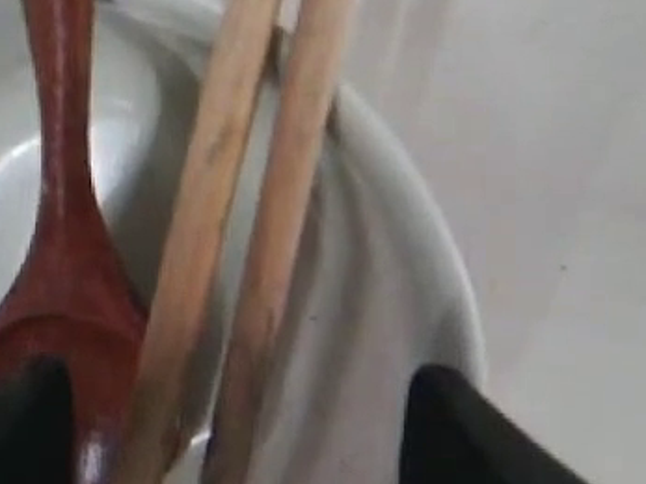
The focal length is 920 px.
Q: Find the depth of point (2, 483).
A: The camera is 8.9 centimeters from point (2, 483).
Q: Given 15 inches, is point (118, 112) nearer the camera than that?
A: Yes
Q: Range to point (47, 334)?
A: Point (47, 334) sits about 15.8 centimeters away.
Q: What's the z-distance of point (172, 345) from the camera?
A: Its depth is about 13.2 centimeters.
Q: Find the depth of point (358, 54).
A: 17.1 centimeters from the camera.
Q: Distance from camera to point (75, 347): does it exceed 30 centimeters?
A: No
